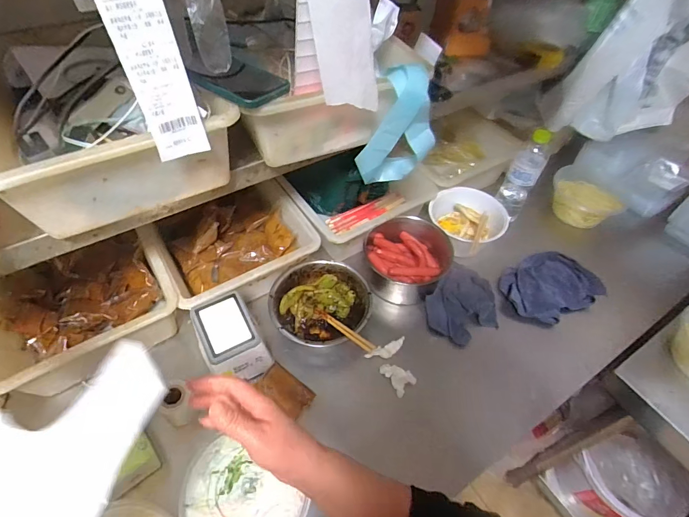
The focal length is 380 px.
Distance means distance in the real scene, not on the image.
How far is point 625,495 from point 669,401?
445 mm

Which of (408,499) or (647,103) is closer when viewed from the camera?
(408,499)

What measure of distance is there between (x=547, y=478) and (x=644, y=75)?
3.618ft

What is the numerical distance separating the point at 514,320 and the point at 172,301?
2.056 feet

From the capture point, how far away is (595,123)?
90.8cm

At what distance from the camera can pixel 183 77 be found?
0.393m

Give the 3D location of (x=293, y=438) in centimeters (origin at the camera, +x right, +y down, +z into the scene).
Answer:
(-4.9, 17.2, 36.4)

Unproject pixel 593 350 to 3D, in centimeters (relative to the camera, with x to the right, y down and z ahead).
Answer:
(47.4, 17.4, 72.7)

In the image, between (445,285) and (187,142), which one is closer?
(187,142)

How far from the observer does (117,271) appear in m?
0.734

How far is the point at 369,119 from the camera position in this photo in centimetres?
57.4

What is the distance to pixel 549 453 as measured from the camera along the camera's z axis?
1.051 metres

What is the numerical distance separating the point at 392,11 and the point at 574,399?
3.687 ft

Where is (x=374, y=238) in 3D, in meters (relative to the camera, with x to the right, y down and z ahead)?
(0.062, -0.041, 0.784)

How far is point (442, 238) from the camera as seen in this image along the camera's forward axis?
77.4 centimetres

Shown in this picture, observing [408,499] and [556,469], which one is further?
[556,469]

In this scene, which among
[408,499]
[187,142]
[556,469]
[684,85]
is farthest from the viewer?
[556,469]

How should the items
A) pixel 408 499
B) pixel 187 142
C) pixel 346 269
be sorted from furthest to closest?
pixel 346 269
pixel 187 142
pixel 408 499

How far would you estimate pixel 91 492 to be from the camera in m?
0.249

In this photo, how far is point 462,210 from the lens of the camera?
84.8cm

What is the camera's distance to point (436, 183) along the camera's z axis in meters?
0.826

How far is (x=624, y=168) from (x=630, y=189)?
0.055 m

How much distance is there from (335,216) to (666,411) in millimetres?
706
